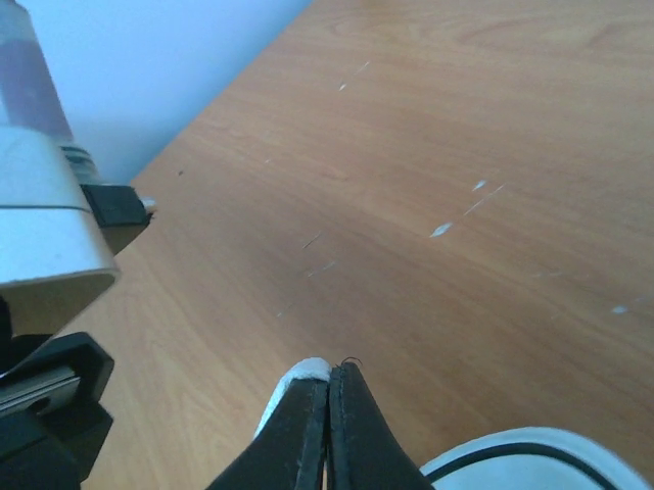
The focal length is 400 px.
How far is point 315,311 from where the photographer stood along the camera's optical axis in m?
0.263

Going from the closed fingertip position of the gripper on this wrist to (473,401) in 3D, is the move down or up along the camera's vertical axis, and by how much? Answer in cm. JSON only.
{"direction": "down", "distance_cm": 4.1}

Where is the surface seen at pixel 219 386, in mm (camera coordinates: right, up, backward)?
(-73, -96, -268)

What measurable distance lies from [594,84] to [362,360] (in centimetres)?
22.8

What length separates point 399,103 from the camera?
0.342 metres

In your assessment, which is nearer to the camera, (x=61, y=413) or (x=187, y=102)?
(x=61, y=413)

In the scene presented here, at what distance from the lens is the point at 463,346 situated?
0.672 feet

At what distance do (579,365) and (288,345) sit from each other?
16.0 cm

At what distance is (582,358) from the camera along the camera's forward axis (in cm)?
17.6

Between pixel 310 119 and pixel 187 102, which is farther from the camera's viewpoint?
pixel 187 102

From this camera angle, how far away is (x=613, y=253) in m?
0.193

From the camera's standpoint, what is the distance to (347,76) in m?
0.407

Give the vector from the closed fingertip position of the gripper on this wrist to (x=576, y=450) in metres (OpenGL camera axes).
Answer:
(0.081, -0.035, -0.036)

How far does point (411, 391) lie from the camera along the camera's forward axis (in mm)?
205

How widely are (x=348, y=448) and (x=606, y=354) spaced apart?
165 mm

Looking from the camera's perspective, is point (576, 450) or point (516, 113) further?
point (516, 113)

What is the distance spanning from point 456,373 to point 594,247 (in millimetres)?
94

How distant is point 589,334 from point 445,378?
6.9 centimetres

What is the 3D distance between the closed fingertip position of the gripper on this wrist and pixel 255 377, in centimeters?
17.6

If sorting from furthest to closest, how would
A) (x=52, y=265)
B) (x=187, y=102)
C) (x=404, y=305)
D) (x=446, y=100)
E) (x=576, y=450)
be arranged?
(x=187, y=102) > (x=446, y=100) > (x=404, y=305) > (x=576, y=450) > (x=52, y=265)

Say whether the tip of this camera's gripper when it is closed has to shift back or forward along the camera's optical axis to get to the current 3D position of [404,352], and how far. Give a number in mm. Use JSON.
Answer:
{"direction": "forward", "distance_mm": 123}

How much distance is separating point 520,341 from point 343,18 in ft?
1.467

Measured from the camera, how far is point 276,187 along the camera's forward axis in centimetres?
36.2

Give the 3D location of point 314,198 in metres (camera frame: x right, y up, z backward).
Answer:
(-0.011, 0.037, -0.327)

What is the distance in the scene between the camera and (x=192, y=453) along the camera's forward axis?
0.814 feet

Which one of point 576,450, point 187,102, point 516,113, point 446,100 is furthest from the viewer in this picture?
point 187,102

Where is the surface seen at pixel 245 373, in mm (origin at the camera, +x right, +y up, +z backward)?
(-54, -85, -263)
